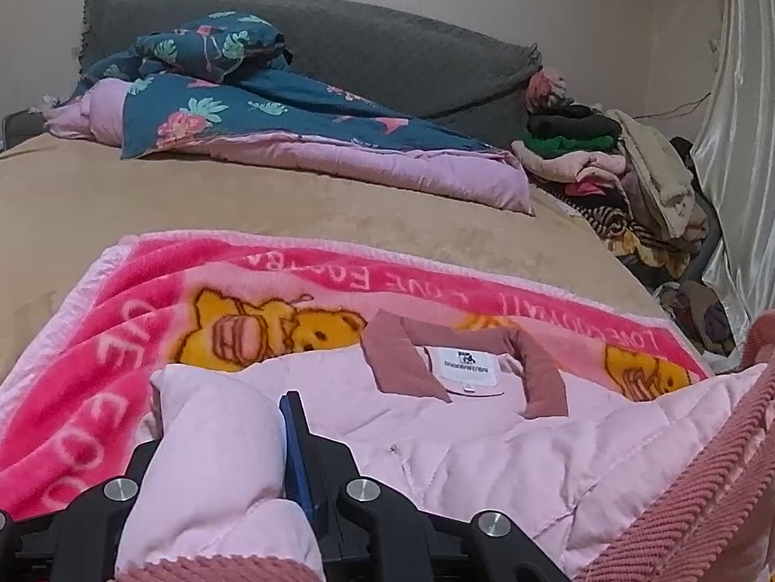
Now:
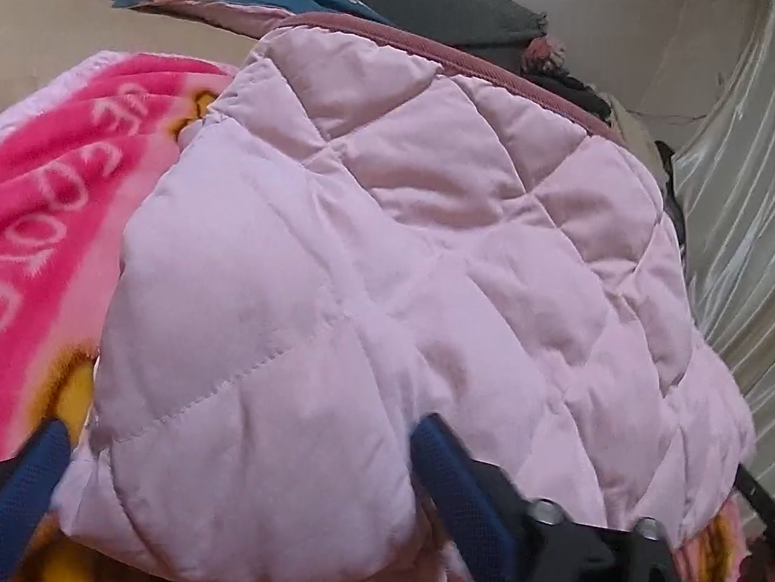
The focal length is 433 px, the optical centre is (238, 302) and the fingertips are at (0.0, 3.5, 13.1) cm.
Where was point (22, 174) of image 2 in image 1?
[45, 441]
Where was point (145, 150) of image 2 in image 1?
[148, 392]
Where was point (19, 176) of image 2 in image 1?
[43, 445]
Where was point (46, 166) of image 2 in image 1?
[64, 429]
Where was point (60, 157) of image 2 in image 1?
[76, 413]
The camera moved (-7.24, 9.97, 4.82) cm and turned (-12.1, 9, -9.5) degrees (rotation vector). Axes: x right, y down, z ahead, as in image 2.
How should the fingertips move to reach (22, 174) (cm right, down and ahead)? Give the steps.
Match in image 1: (45, 441)
Lens distortion: too large to triangulate
Depth by eye: about 24.7 cm
Right of the camera: about -14.0 cm
Down from the camera: about -8.3 cm
Offset = (right, down, depth) - fingertips = (-14.0, -8.3, 24.7) - (0.0, 3.5, 13.1) = (-14.0, -11.8, 11.6) cm
Would the fingertips close on that exact spot? no
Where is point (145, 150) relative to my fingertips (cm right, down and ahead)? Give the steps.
Match in image 1: (148, 392)
Lens distortion: too large to triangulate
Depth by eye: about 32.7 cm
Right of the camera: about -7.5 cm
Down from the camera: about -12.2 cm
Offset = (right, down, depth) - fingertips = (-7.5, -12.2, 32.7) - (0.0, 3.5, 13.1) = (-7.5, -15.7, 19.6) cm
Would the fingertips close on that exact spot? no
